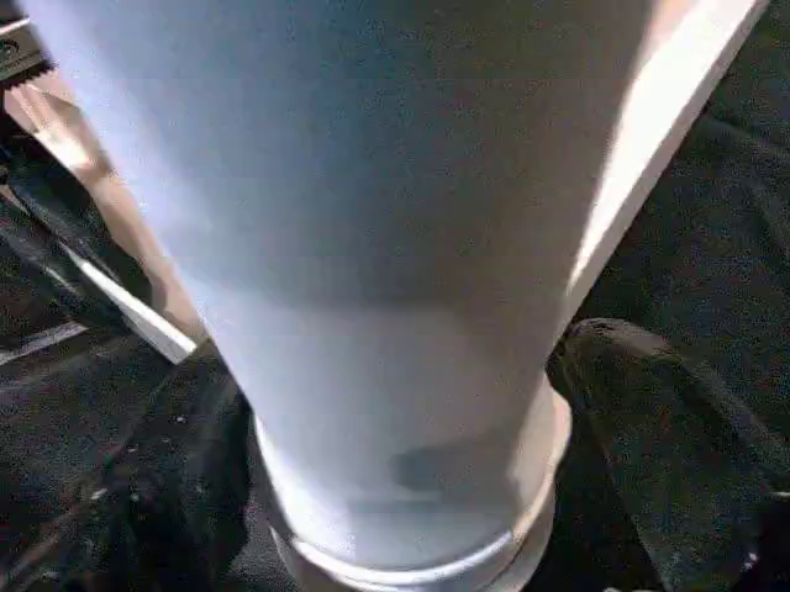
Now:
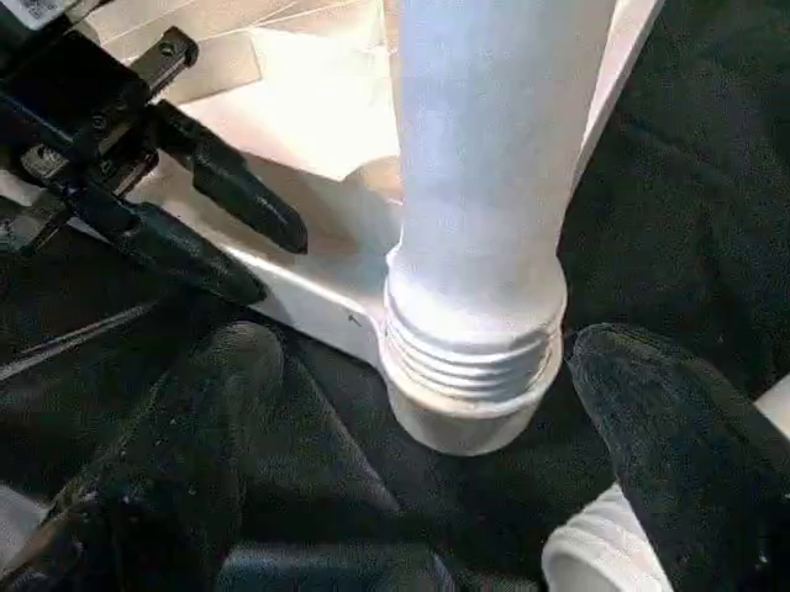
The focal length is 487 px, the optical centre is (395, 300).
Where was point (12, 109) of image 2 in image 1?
out of view
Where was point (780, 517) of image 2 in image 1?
on the gripper
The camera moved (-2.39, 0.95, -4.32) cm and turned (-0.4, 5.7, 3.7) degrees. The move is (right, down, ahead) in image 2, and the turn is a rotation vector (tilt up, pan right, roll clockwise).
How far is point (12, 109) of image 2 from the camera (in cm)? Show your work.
In image 1: out of view, so can't triangulate
Estimated depth ≈ 15.5 cm
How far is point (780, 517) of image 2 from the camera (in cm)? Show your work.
In image 1: it moves with the camera, so can't triangulate
Estimated depth ≈ 5.3 cm
